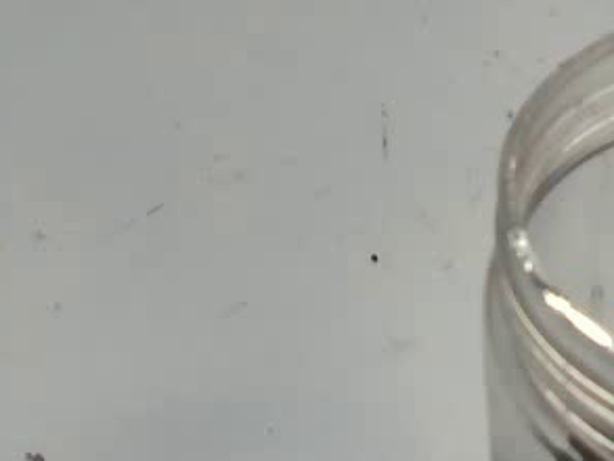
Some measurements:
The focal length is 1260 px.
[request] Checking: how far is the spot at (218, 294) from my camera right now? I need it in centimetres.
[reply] 38.1 cm
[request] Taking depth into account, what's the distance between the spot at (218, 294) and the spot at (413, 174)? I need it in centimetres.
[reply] 7.7 cm
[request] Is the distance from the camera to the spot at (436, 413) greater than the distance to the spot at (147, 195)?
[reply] no
